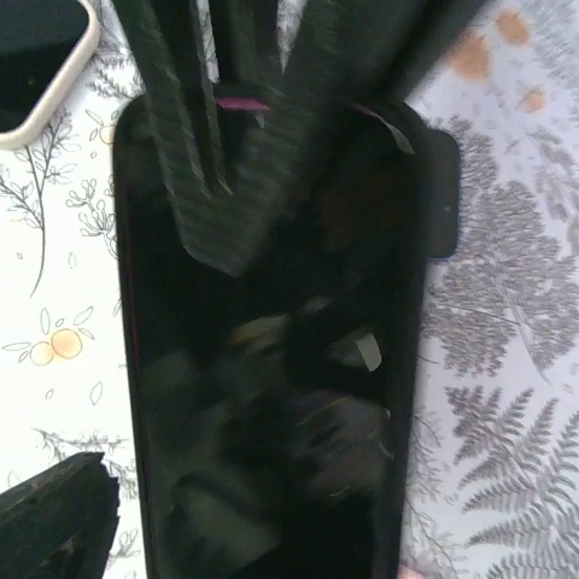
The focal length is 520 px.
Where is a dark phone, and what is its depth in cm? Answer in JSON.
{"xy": [445, 226], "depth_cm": 26.9}
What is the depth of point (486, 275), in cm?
28.7
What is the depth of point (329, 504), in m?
0.245
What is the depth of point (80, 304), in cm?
22.0
